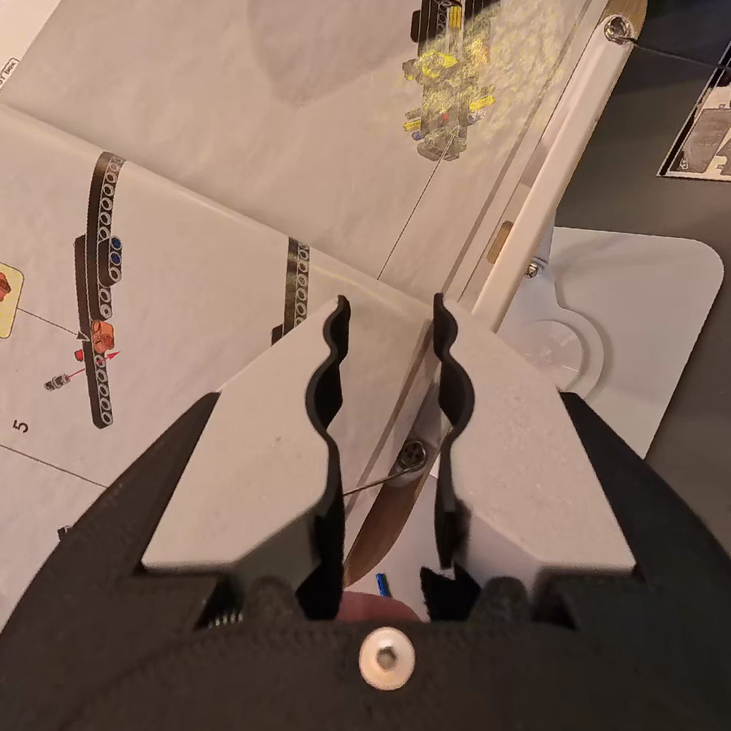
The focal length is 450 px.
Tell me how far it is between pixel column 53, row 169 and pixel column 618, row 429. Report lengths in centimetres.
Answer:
31.1
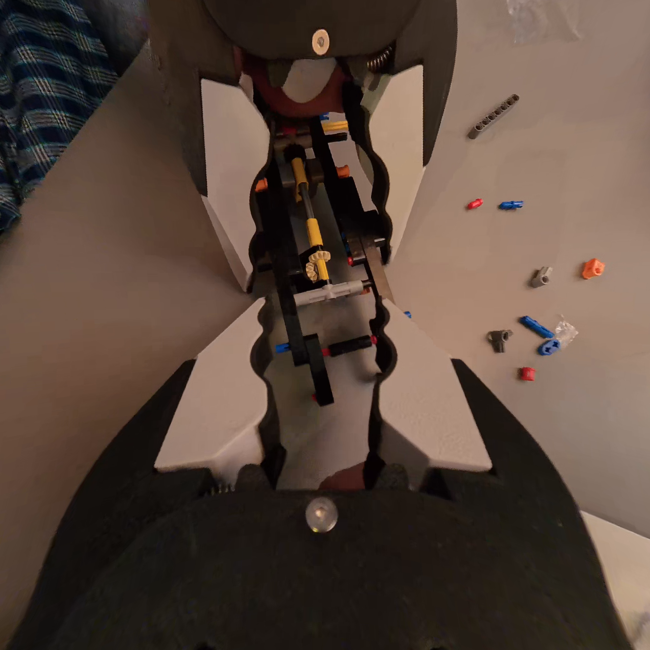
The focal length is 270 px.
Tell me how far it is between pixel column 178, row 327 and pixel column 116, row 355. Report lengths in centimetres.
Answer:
3.7
